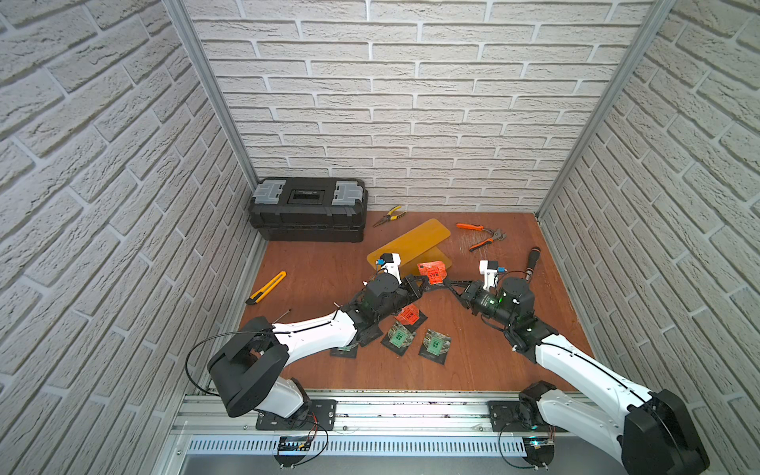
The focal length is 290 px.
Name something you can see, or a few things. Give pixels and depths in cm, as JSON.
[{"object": "black orange screwdriver handle", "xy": [534, 253], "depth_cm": 108.1}, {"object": "black plastic toolbox", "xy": [333, 210], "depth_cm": 100.3}, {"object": "yellow utility knife", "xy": [266, 287], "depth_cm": 98.6}, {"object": "orange black pliers", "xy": [497, 235], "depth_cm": 114.5}, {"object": "yellow black pliers", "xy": [382, 220], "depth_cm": 119.8}]
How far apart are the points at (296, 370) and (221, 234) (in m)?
0.50
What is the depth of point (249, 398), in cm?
43.1
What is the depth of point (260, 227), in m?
1.03
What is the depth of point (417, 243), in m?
0.96
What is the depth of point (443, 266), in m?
0.83
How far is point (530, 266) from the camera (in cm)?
105.8
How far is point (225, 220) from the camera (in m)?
0.95
